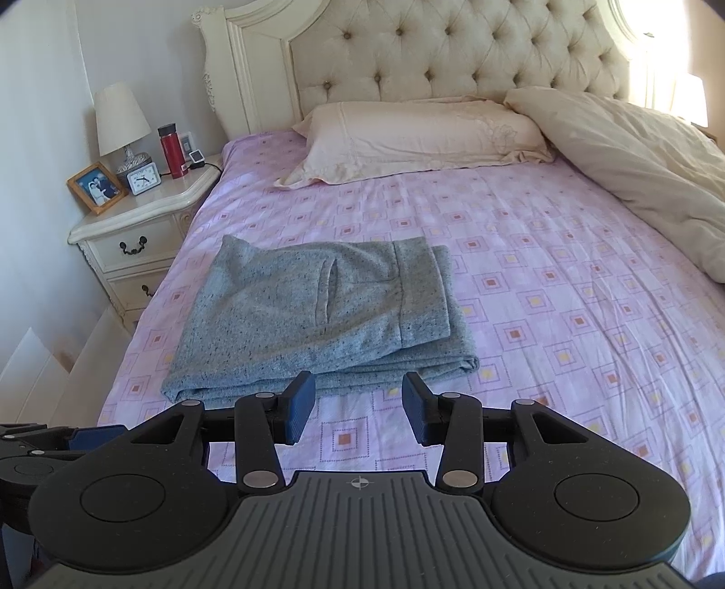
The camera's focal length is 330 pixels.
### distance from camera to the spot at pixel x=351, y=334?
10.7 in

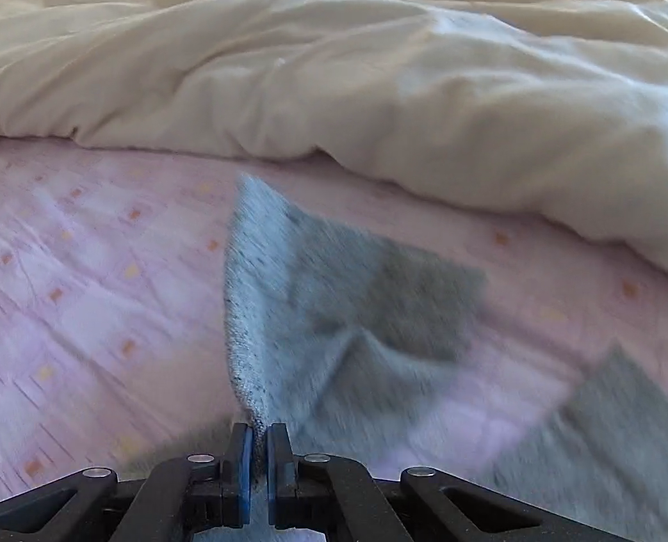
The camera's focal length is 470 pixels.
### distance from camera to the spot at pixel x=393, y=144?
10.8 in

